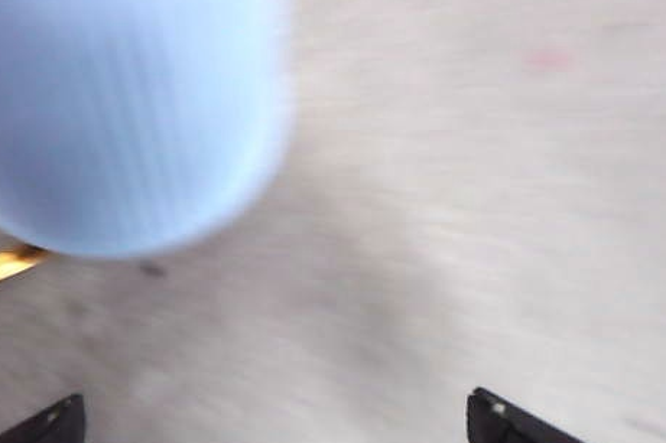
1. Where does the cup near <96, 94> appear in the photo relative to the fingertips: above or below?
Above.
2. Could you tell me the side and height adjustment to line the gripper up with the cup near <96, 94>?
Left: 3.1 cm / up: 6.2 cm.
